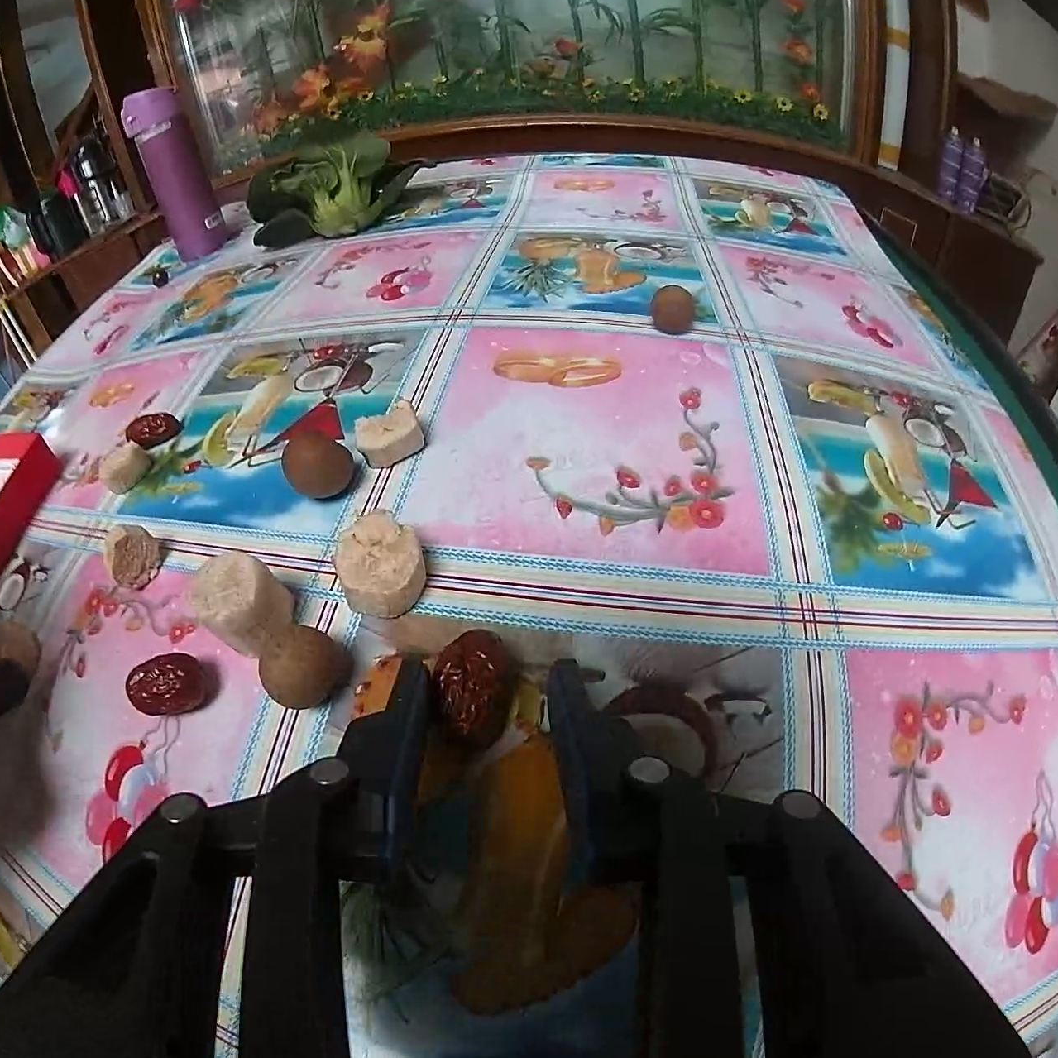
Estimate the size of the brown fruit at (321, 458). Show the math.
True size ≈ 2.2 cm
Endpoints: (303, 495), (331, 438)
Apparent size = √((331 − 303)² + (495 − 438)²) = 64 px
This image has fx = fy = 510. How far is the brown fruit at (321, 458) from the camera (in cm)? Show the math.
Depth = focal length × true size / apparent size = 510 × 2.2 / 64 = 17.5 cm
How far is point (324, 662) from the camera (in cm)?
12.4
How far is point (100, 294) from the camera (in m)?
1.129
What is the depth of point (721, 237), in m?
0.295
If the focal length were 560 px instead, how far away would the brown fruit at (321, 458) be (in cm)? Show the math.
Depth = focal length × true size / apparent size = 560 × 2.2 / 64 = 19.2 cm
